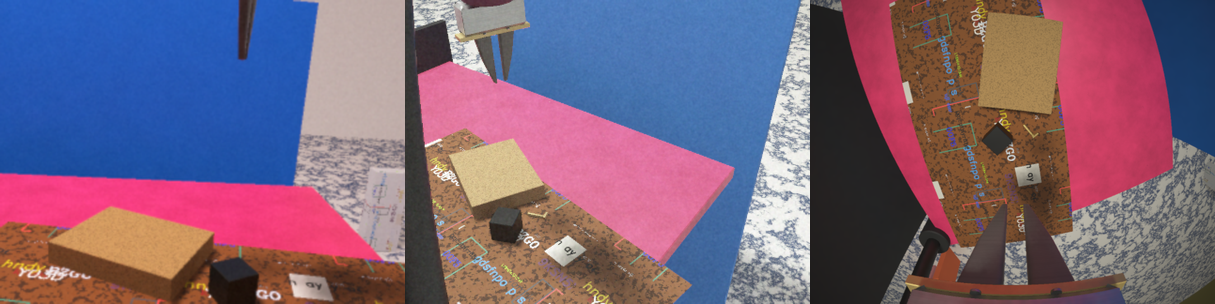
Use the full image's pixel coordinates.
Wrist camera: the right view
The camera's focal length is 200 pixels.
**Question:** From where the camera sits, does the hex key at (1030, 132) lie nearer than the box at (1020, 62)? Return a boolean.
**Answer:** false

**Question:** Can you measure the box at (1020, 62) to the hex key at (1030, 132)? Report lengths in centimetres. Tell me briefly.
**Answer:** Roughly 13.9 cm in a straight line.

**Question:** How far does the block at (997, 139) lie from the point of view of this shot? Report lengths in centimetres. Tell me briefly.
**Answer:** Roughly 37.7 cm.

